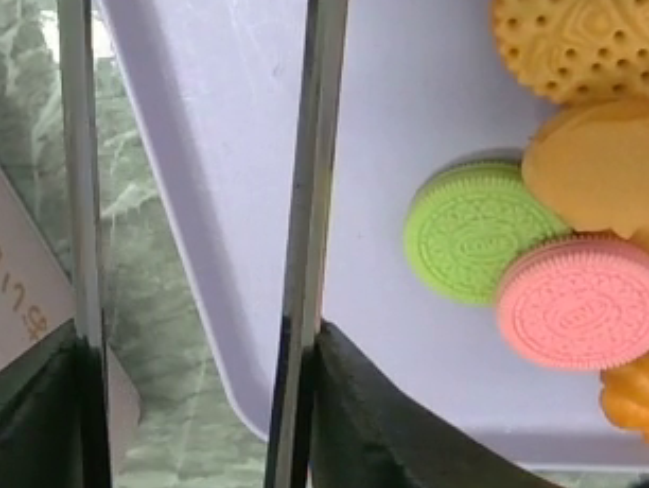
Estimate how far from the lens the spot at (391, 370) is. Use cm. 27.6cm from the camera.
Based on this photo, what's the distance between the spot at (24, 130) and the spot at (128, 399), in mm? About 110mm, straight-line.
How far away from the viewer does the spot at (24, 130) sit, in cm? 24.0cm.
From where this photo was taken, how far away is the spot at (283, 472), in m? Roughly 0.120m from the viewpoint.
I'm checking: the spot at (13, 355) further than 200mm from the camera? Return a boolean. True
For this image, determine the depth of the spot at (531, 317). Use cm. About 23.2cm from the camera.
